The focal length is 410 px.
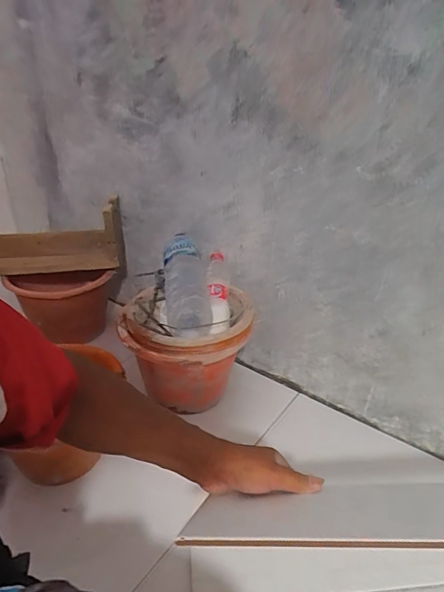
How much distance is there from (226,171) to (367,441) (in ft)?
2.119

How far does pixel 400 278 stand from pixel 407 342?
0.122 m

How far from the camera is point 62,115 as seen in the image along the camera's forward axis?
1.117 m

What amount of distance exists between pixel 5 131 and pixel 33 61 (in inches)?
12.51

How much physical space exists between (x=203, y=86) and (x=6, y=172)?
929 millimetres

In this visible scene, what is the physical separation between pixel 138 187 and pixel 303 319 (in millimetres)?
529

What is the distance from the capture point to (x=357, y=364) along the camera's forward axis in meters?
0.832

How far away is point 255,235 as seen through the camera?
86.1 centimetres

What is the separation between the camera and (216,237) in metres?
0.936

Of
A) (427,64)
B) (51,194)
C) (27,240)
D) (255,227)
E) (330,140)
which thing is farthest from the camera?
(51,194)

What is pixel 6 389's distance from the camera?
277mm

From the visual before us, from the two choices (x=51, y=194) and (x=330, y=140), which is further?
(x=51, y=194)

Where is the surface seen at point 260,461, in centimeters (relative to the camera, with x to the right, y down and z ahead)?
(4.5, 19.3, 47.6)

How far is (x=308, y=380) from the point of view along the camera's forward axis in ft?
3.029

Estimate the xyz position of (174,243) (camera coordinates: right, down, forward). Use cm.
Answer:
(-10.4, -11.5, 88.8)

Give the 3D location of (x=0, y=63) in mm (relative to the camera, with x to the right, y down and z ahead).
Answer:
(-660, -692, 1202)

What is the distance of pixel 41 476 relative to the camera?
2.339 ft

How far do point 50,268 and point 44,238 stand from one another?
0.086 m

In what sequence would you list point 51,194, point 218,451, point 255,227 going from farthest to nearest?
point 51,194 → point 255,227 → point 218,451

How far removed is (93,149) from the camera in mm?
1088

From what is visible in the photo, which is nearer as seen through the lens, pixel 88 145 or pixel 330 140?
pixel 330 140

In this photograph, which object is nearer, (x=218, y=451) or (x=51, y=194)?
(x=218, y=451)

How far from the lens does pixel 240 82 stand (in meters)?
0.752
